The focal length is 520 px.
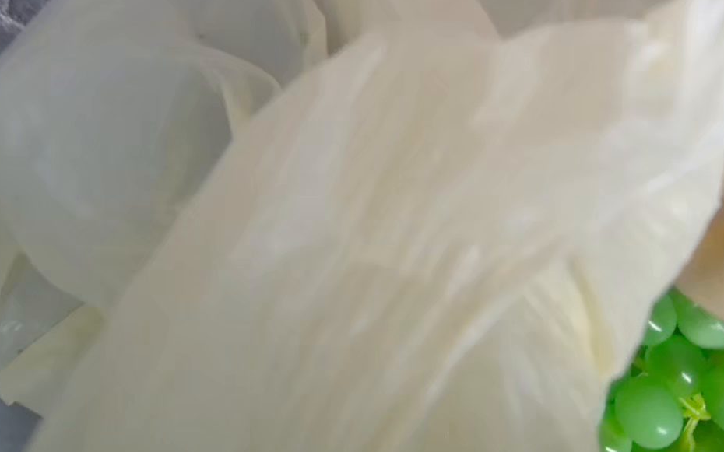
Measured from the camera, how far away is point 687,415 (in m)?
0.174

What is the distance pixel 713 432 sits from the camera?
176 millimetres

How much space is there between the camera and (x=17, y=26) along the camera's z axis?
0.446 feet

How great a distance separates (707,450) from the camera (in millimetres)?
177
